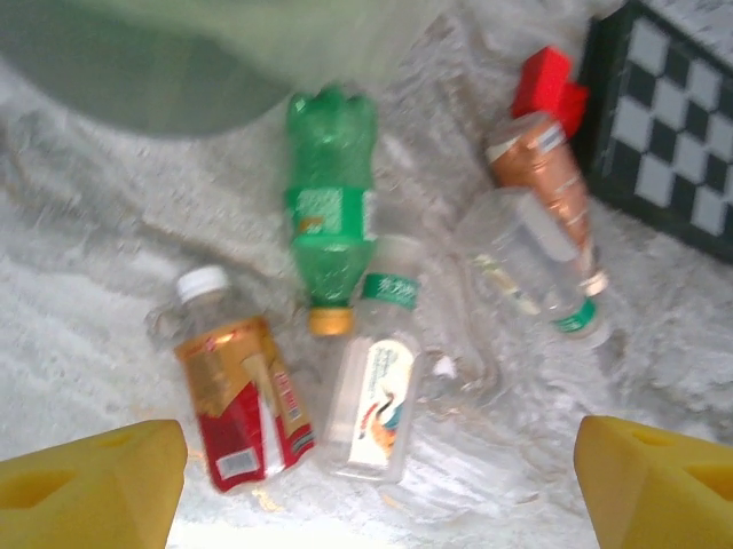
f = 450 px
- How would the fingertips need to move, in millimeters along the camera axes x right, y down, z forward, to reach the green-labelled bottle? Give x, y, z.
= -27, -131, 197
